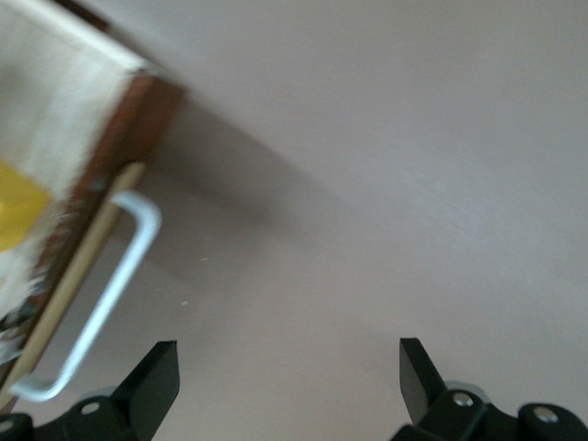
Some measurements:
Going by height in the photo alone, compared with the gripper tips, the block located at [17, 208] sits higher.
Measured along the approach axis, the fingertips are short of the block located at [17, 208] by 9 cm.
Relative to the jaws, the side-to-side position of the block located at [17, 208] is 18 cm left.
